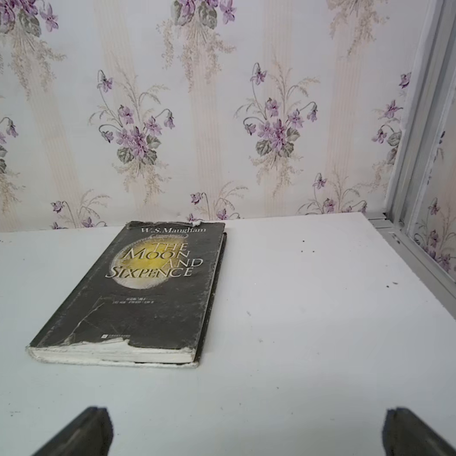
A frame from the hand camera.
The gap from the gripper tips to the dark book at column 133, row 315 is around 20.9 centimetres.
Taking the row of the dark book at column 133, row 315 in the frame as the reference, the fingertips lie below it.
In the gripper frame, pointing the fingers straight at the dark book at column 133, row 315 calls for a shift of 10.5 centimetres to the left and 8.2 centimetres down.
